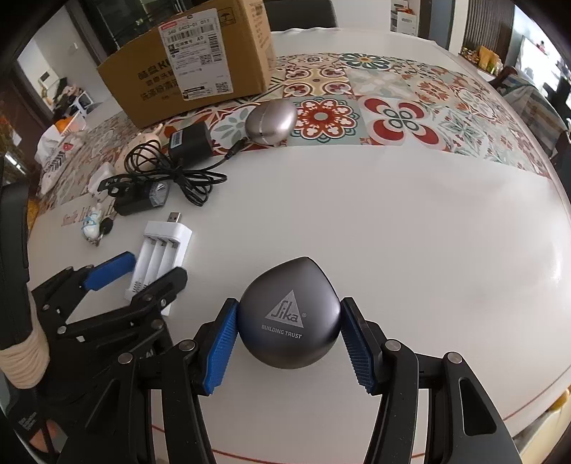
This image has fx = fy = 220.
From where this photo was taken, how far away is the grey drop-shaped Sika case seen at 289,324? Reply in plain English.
Roughly 9.6 centimeters from the viewpoint.
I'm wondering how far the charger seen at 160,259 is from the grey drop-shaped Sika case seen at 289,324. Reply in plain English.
Best guess: 13.1 centimeters.
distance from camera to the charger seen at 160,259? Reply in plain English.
Close to 16.7 centimeters.
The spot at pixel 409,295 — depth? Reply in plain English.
The depth is 12.8 centimeters.
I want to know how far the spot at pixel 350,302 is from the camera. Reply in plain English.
Approximately 10.4 centimeters.
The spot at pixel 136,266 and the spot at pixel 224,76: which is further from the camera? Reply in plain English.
The more distant is the spot at pixel 224,76.
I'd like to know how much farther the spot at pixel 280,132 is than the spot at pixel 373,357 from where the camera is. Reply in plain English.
The spot at pixel 280,132 is farther by 12.1 centimeters.
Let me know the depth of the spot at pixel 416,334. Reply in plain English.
11.5 centimeters or so.
